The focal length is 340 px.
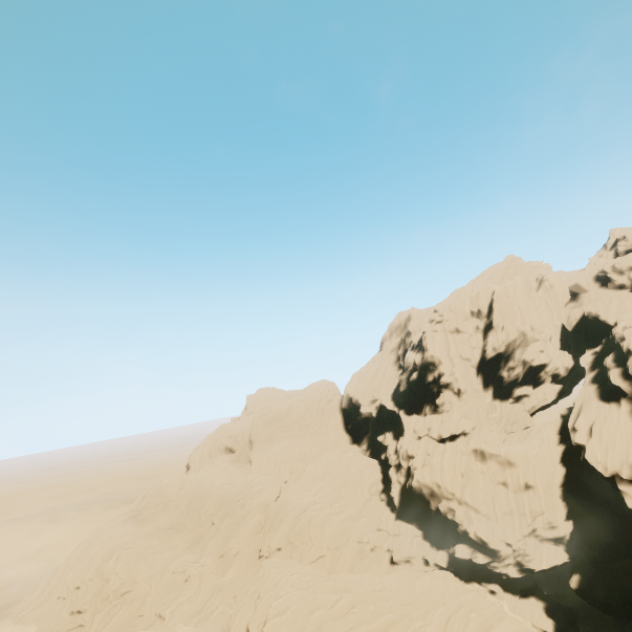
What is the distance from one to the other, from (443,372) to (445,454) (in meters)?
11.3

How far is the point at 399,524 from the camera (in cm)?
4878

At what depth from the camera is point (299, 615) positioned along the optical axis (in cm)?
2448

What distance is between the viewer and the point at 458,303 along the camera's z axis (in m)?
49.8

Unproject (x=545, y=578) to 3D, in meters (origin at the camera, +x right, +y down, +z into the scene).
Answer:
(28.91, 33.07, 40.66)

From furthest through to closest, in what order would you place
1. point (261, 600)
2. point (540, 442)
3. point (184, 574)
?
point (184, 574) > point (540, 442) > point (261, 600)

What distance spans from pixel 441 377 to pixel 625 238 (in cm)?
4533

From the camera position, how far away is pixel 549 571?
4003 centimetres

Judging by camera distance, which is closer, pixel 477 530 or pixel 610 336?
pixel 477 530

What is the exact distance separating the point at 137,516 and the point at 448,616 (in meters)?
48.0

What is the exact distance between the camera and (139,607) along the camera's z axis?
144ft

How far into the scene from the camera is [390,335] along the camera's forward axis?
76680 millimetres

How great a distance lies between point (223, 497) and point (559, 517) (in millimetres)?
47442

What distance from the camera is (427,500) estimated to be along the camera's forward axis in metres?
45.7

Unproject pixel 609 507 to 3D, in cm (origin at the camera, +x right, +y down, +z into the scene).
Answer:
(3161, 2074, 3479)

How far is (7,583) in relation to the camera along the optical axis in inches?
2192

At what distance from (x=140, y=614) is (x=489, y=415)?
182 feet

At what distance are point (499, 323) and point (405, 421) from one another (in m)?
21.1

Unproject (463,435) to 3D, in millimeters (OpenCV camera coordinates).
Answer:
(21120, 17174, 46832)

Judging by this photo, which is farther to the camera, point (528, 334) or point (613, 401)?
point (528, 334)

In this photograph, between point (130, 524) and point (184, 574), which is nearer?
point (184, 574)

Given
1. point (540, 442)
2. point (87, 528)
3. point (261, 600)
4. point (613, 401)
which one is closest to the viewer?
point (261, 600)

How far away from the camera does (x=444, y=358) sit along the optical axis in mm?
48735
